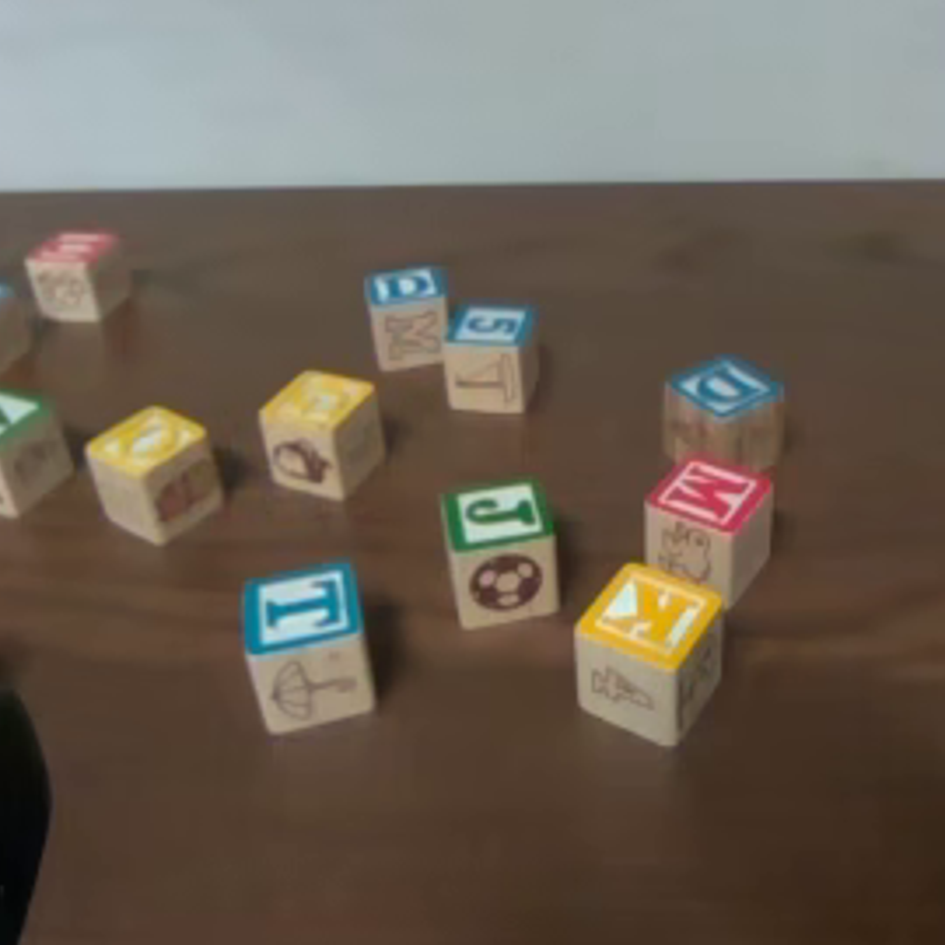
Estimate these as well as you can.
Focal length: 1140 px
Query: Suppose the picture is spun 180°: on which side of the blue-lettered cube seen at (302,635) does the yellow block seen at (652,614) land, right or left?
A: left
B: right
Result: A
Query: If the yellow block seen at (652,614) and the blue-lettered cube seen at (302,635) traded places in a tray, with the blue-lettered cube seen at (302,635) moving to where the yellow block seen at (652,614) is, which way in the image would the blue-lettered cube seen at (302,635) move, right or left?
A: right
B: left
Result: A
